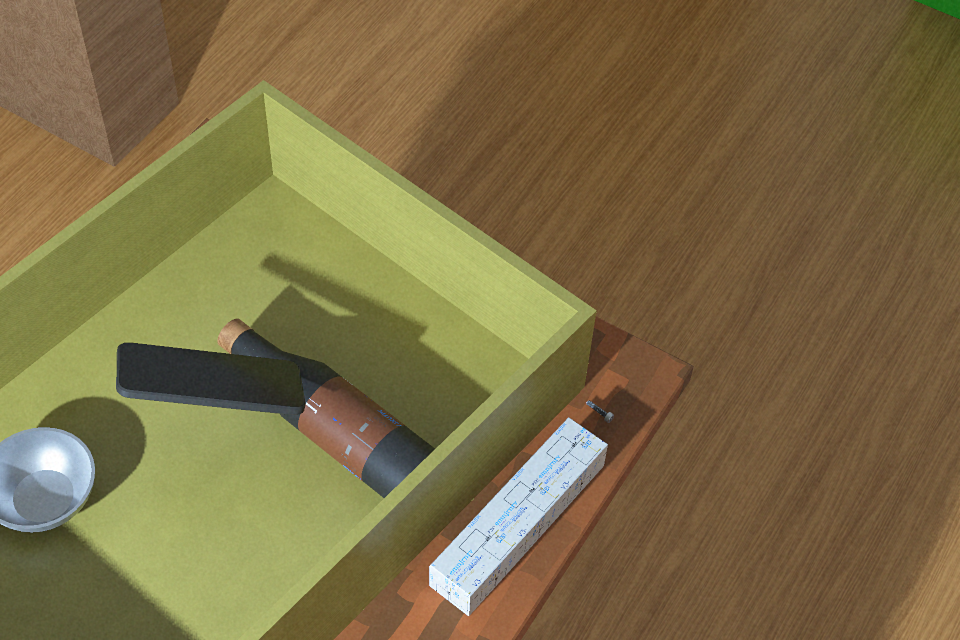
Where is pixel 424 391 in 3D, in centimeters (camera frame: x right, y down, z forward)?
(-5.0, 6.5, 140.5)

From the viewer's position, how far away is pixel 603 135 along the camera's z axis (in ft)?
9.010

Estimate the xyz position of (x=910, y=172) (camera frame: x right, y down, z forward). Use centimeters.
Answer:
(75.4, -25.8, 271.9)

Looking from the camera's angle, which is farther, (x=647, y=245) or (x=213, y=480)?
(x=647, y=245)

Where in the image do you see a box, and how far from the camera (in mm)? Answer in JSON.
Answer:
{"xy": [517, 516], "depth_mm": 1293}

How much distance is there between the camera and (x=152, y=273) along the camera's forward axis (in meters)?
1.472

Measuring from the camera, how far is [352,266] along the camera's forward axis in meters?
1.485

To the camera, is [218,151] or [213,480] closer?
[213,480]

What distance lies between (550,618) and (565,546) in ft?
3.000

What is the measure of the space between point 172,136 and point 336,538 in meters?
1.543

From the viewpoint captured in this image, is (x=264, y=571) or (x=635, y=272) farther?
(x=635, y=272)

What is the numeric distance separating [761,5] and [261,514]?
193.6 cm

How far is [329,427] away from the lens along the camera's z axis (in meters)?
1.319

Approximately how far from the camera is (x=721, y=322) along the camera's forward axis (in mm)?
2517

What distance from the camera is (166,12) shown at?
113.82 inches

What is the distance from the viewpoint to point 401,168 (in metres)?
2.687

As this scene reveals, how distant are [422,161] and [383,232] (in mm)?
1246

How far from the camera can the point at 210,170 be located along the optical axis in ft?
4.782

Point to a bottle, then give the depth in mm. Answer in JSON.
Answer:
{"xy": [340, 416], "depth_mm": 1318}
